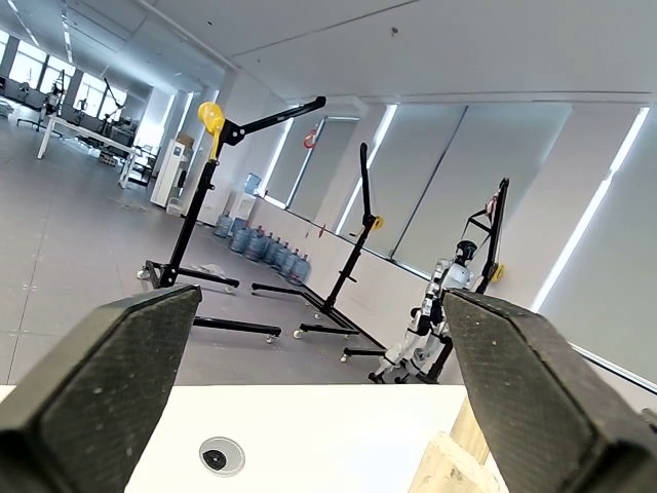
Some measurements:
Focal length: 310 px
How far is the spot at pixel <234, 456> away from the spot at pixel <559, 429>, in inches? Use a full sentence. The direct distance between the spot at pixel <234, 456> and the spot at pixel <559, 429> works out to 17.2 inches.
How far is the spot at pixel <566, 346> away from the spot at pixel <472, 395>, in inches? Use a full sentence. The direct distance between the spot at pixel <566, 346> and the spot at pixel <472, 395> works out to 1.2 inches.
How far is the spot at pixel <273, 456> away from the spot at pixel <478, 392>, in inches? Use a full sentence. The direct distance between the spot at pixel <273, 456> and the spot at pixel <478, 392> works out to 16.9 inches.
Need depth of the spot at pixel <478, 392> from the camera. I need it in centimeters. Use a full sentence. The camera sees the spot at pixel <478, 392> at a depth of 7.9 centimeters.
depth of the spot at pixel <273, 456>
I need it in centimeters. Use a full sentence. In camera coordinates, the spot at pixel <273, 456> has a depth of 42.7 centimeters.
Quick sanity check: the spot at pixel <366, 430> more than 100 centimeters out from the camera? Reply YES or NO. NO.
